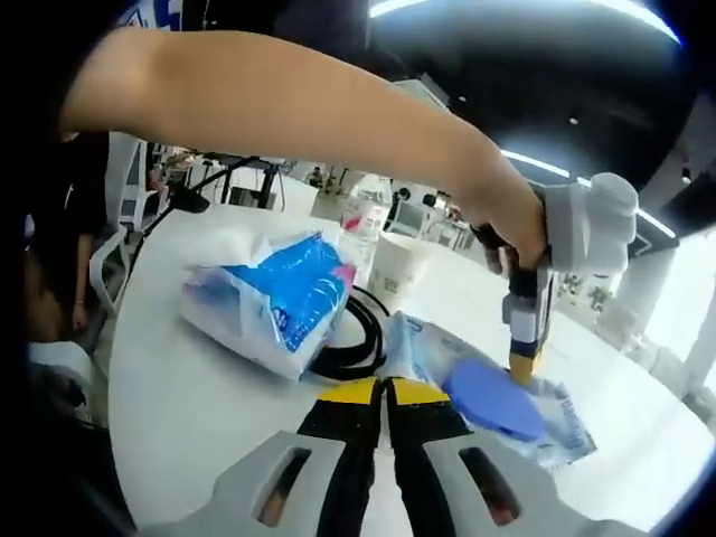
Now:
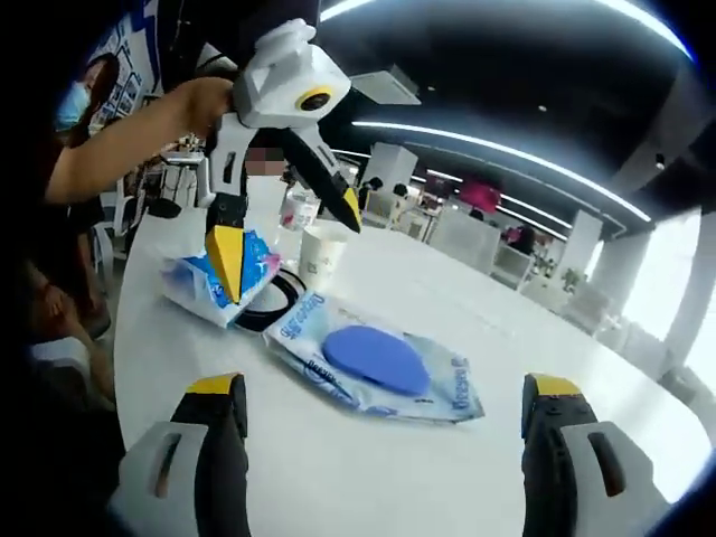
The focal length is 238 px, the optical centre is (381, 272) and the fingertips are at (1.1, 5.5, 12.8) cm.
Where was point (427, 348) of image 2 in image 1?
[535, 386]
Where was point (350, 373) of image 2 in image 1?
[483, 422]
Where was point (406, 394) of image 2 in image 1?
[530, 440]
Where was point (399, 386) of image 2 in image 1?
[525, 432]
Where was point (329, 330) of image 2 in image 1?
[442, 367]
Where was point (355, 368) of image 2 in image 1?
[486, 417]
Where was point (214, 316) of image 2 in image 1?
[277, 361]
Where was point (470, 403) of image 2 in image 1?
[583, 440]
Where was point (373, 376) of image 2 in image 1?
[504, 425]
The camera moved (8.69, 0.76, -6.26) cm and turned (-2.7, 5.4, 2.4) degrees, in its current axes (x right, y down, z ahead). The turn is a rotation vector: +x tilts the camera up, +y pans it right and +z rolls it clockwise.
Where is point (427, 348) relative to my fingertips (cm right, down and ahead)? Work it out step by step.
In image 1: (535, 386)
Lens distortion: too large to triangulate
Estimated depth ≈ 27.2 cm
Right of the camera ≈ 5.6 cm
Down from the camera ≈ 9.2 cm
From the fingertips = (right, down, depth) - fingertips = (5.6, 9.2, 27.2) - (1.1, 5.5, 12.8) = (4.5, 3.7, 14.4) cm
Between the fingers? no
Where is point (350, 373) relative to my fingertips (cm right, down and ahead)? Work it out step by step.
In image 1: (483, 422)
Lens distortion: too large to triangulate
Estimated depth ≈ 20.6 cm
Right of the camera ≈ -2.8 cm
Down from the camera ≈ 9.4 cm
From the fingertips = (right, down, depth) - fingertips = (-2.8, 9.4, 20.6) - (1.1, 5.5, 12.8) = (-3.9, 3.9, 7.8) cm
Between the fingers? no
